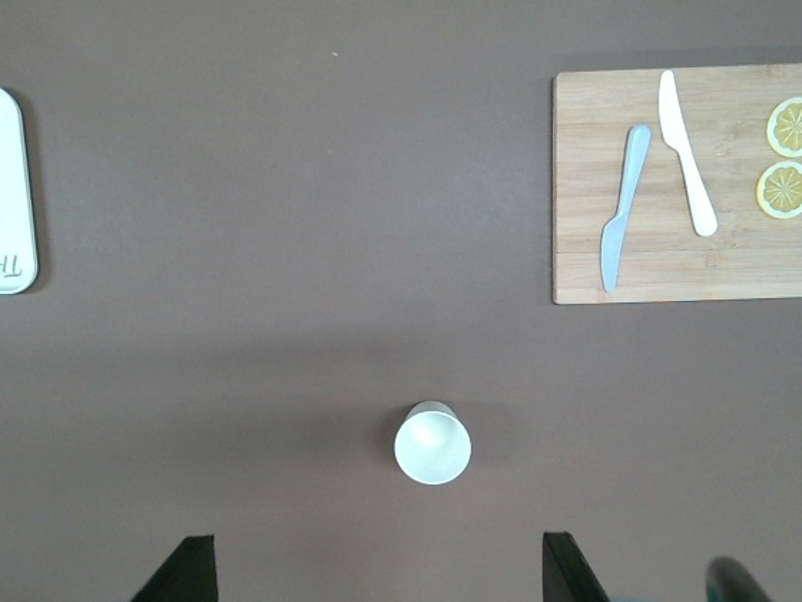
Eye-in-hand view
The cup located at column 433, row 439: how wide? I need it in centimetres. 7.8
What's the depth to the cup located at column 433, row 439? I need it in centimetres. 57.9
